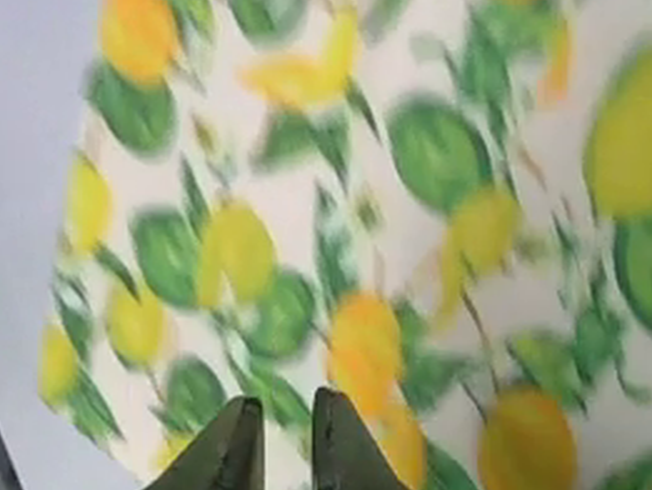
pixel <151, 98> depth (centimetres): 25.8
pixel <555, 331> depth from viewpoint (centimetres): 16.2
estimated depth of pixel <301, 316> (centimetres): 21.8
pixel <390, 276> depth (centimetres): 19.3
